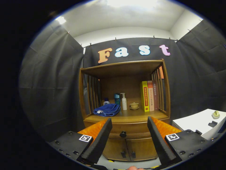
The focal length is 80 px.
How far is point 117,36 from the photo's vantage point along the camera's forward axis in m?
1.50

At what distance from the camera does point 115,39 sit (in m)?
1.49

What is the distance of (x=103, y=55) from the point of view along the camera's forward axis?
1465 mm

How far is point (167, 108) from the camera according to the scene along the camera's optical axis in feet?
1.18

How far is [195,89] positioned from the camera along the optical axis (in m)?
0.77

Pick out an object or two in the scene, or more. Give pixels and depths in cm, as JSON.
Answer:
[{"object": "countertop", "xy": [128, 116], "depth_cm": 48.8}]

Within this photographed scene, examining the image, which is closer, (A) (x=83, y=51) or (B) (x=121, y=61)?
(B) (x=121, y=61)

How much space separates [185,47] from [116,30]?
1728 millimetres

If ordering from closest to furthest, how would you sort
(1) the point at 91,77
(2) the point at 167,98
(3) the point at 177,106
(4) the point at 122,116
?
1. (2) the point at 167,98
2. (4) the point at 122,116
3. (1) the point at 91,77
4. (3) the point at 177,106

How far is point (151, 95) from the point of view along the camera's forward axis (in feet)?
1.82

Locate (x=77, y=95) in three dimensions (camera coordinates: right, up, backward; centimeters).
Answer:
(-59.5, -19.0, -117.4)

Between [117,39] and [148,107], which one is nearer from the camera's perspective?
[148,107]

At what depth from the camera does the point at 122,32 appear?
149.8 cm

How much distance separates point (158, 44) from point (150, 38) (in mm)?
276

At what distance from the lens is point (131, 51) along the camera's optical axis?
4.326 ft

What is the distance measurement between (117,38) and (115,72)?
1.42m

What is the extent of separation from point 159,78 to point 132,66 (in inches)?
9.08

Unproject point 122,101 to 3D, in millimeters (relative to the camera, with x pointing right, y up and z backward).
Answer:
(88, -181, -739)
